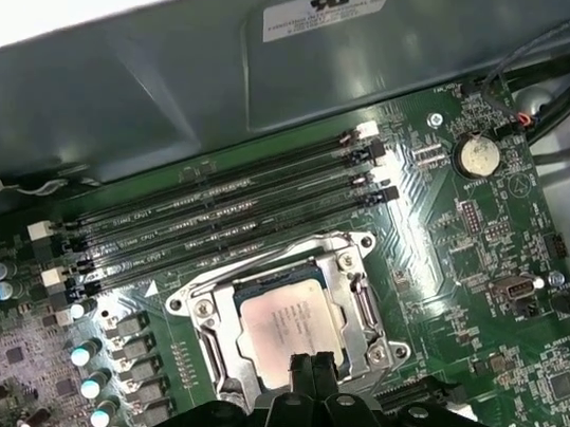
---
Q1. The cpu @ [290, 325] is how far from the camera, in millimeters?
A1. 191 mm

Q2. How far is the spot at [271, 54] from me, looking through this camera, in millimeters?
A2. 108 mm

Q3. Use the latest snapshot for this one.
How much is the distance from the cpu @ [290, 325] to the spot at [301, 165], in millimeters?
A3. 74 mm

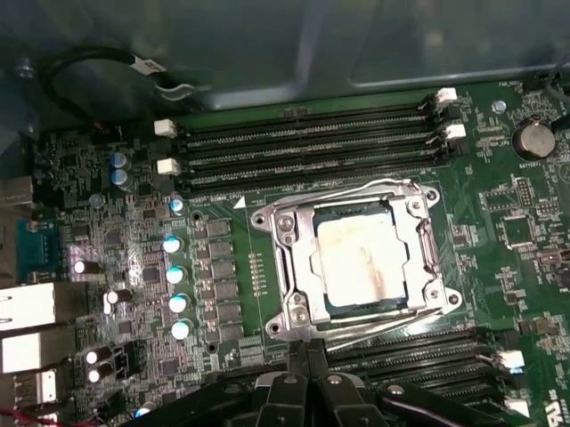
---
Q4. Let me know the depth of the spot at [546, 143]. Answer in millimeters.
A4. 195 mm

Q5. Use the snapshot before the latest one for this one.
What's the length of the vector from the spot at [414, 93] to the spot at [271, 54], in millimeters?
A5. 121 mm

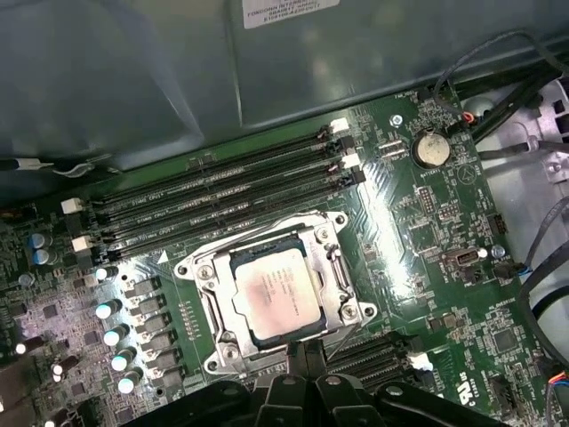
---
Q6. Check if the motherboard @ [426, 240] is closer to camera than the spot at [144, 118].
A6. nope

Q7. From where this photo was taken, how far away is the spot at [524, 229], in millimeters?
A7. 230 mm

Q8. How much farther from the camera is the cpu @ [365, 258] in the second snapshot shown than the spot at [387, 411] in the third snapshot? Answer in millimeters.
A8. 79 mm

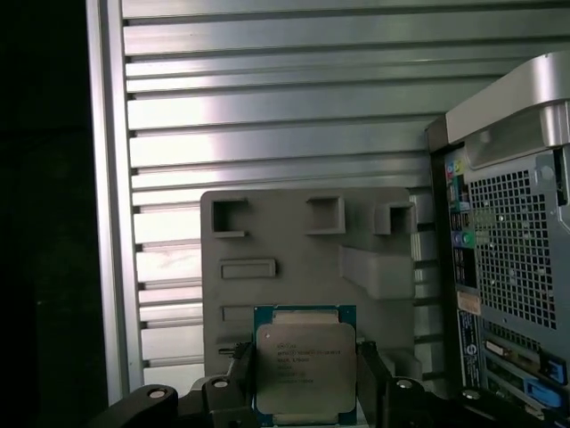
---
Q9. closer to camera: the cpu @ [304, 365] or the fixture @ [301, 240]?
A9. the cpu

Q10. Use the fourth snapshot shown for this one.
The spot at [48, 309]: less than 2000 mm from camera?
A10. yep

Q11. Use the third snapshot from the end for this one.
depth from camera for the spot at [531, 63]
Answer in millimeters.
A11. 196 mm

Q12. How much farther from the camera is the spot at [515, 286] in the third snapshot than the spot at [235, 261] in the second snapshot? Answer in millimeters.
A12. 33 mm

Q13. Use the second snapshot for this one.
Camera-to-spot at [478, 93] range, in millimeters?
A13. 205 mm

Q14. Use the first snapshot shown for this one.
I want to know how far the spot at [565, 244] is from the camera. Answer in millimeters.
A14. 226 mm

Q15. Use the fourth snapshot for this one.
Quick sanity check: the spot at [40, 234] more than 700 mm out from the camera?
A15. yep

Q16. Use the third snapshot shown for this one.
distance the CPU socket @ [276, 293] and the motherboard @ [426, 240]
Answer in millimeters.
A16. 95 mm

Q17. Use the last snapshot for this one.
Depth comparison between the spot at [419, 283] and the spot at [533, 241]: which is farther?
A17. the spot at [419, 283]

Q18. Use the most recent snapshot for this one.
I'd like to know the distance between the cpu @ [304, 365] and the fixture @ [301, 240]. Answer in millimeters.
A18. 221 mm

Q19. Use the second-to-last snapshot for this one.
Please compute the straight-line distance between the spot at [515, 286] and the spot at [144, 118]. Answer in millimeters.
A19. 227 mm

